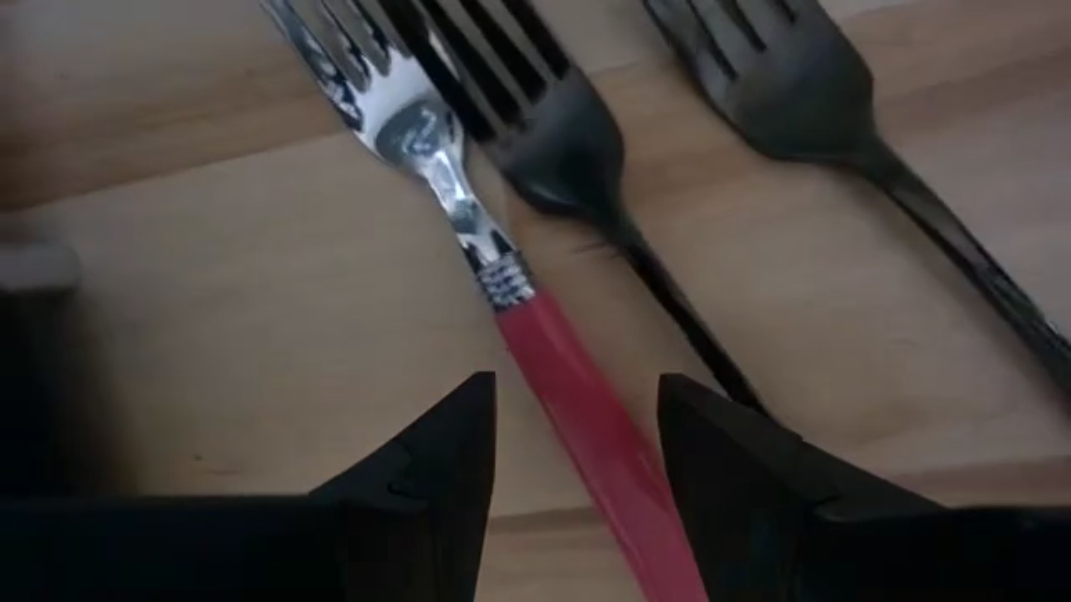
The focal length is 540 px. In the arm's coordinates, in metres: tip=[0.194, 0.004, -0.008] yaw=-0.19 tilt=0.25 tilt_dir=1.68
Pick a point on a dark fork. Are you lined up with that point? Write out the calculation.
Dark fork: at (775, 66)
Where the gripper would land: (589, 395)
Error right in the image ≈ 0.036 m
Error up in the image ≈ 0.067 m
Image right, in the arm's axes = (cos(yaw), sin(yaw)) = (cos(-0.19), sin(-0.19)) = (0.982, -0.189)
Image up, in the arm's axes = (-sin(yaw), cos(yaw)) = (0.189, 0.982)
Move = error right * image right + error up * image up = 0.036 * (0.982, -0.189) + 0.067 * (0.189, 0.982) = (0.048, 0.059) m
Goal = tip + move = (0.194, 0.004) + (0.048, 0.059) = (0.242, 0.063) m
Distance to move = sqrt(0.048^2 + 0.059^2) = 0.076 m
Lined up (within 0.02 m)? 0.076 >= 0.02, so no
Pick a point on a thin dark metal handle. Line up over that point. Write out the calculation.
Thin dark metal handle: at (882, 166)
Where the gripper would land: (589, 395)
Error right in the image ≈ 0.058 m
Error up in the image ≈ 0.048 m
Image right, in the arm's axes = (cos(yaw), sin(yaw)) = (cos(-0.19), sin(-0.19)) = (0.982, -0.189)
Image up, in the arm's axes = (-sin(yaw), cos(yaw)) = (0.189, 0.982)
Move = error right * image right + error up * image up = 0.058 * (0.982, -0.189) + 0.048 * (0.189, 0.982) = (0.066, 0.036) m
Goal = tip + move = (0.194, 0.004) + (0.066, 0.036) = (0.260, 0.040) m
Distance to move = sqrt(0.066^2 + 0.036^2) = 0.075 m
Lined up already (within 0.02 m)? 0.075 >= 0.02, so no
